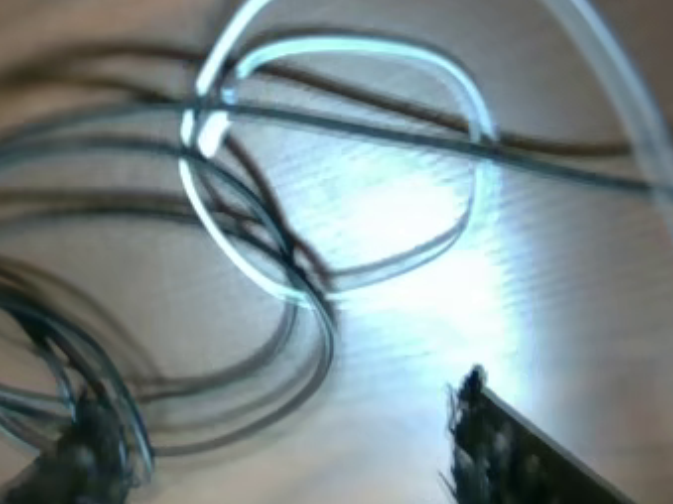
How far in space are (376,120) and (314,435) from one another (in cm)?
14.1

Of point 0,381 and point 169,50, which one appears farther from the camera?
point 0,381

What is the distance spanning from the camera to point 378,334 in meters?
0.23

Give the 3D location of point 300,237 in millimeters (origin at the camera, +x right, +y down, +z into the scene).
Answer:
(-12, -5, 208)

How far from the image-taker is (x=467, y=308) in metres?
0.22

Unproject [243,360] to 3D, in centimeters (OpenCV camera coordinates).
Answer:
(-3.6, 4.1, 24.3)

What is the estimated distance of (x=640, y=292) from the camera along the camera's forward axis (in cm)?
21.9

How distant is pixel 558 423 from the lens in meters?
0.26

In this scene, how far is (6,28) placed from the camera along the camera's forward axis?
6.67 inches

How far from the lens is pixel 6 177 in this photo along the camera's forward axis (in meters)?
0.20

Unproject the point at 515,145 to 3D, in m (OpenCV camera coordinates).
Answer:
(0.050, -0.031, 0.188)

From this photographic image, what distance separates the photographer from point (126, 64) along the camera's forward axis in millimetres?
175

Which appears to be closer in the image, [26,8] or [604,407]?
[26,8]

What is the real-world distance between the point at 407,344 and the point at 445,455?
65 mm

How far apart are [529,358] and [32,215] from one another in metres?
0.18

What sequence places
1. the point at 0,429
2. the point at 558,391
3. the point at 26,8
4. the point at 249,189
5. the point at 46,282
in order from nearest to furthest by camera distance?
the point at 26,8
the point at 249,189
the point at 46,282
the point at 558,391
the point at 0,429

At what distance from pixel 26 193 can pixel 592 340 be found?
198mm

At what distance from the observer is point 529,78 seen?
17.6cm

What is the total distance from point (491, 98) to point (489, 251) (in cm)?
5.2

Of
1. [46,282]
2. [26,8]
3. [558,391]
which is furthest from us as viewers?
[558,391]

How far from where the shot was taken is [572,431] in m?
0.26

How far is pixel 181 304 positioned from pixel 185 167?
56 millimetres
